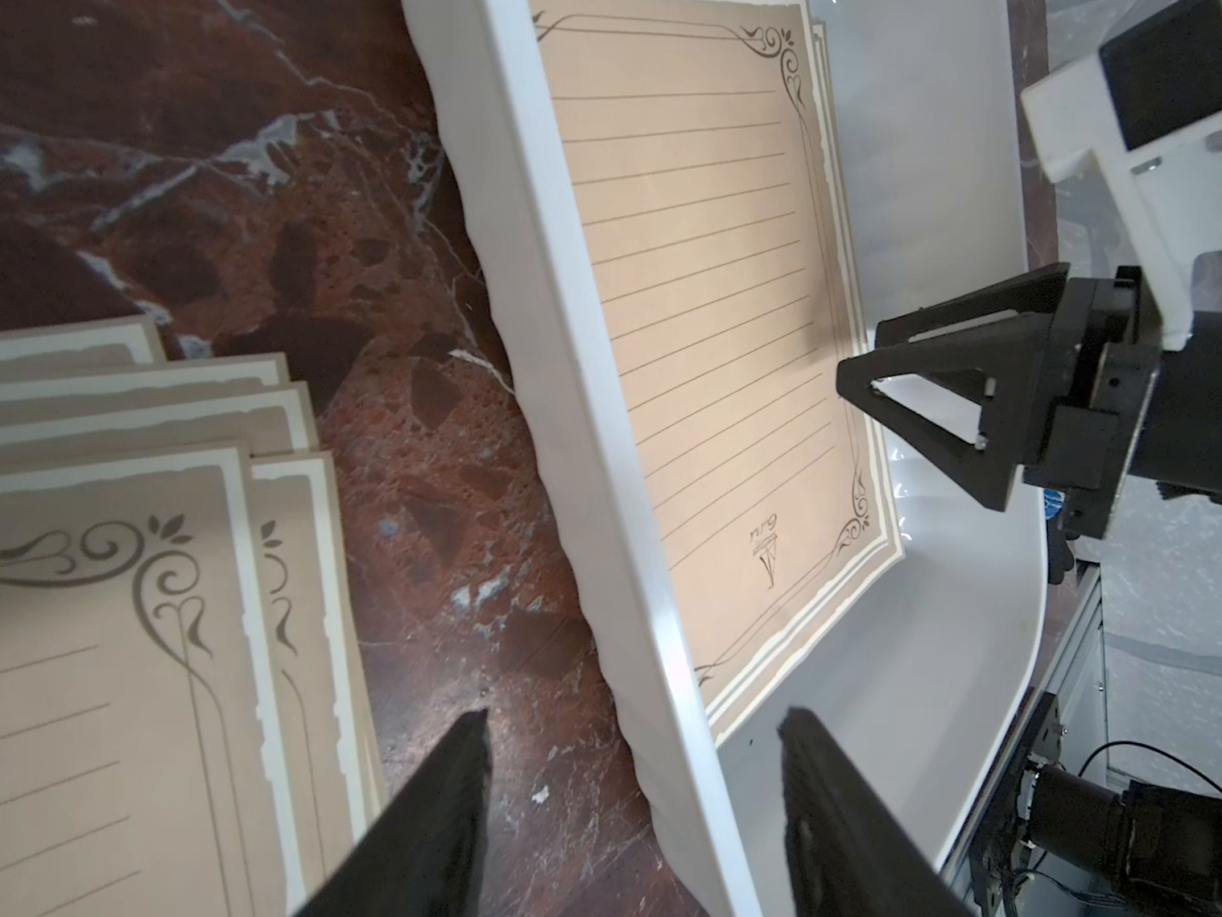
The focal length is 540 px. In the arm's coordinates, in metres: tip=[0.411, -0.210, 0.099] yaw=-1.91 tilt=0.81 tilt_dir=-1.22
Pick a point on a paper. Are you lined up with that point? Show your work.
Paper: at (685, 80)
Where the gripper would land, going straight down: (457, 616)
Offset right in the picture ≈ 0.083 m
Offset up in the picture ≈ 0.176 m
Picture right, in the arm's axes = (cos(yaw), sin(yaw)) = (cos(-1.91), sin(-1.91)) = (-0.333, -0.943)
Picture up, in the arm's axes = (-sin(yaw), cos(yaw)) = (0.943, -0.333)
Move = offset right × picture right + offset up × picture up = 0.083 × (-0.333, -0.943) + 0.176 × (0.943, -0.333) = (0.138, -0.137) m
Goal = tip + move = (0.411, -0.210) + (0.138, -0.137) = (0.549, -0.347) m
Length of the move = √(0.138² + (-0.137)²) = 0.194 m
Lined up (within 0.02 m)? 0.194 ≥ 0.02, so no
